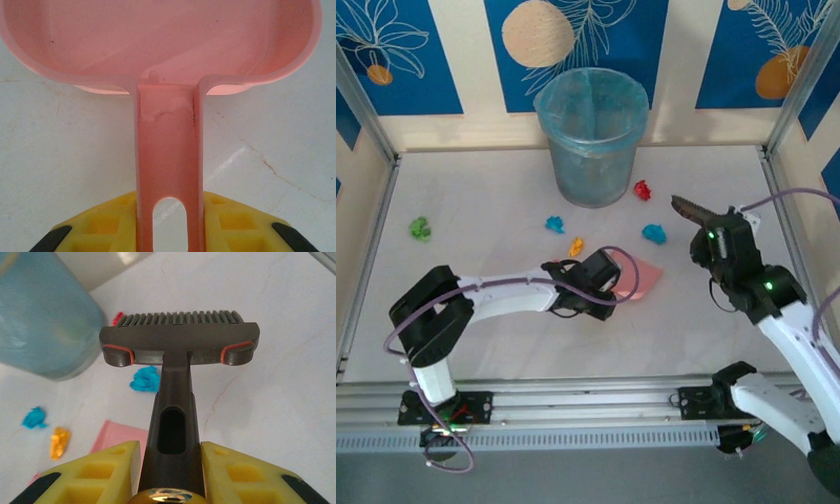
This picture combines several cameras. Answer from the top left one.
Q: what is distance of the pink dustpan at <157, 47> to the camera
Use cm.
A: Its depth is about 11.5 cm.
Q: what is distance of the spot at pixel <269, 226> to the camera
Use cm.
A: Its depth is about 6.5 cm.
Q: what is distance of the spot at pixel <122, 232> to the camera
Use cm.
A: Its depth is about 6.3 cm.
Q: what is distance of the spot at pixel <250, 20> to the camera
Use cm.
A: Its depth is about 11.8 cm.
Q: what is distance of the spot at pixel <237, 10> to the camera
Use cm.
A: Its depth is about 11.9 cm.
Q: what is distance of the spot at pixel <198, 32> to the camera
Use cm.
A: Its depth is about 11.7 cm.
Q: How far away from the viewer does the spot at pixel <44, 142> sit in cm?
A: 11.4 cm or so.
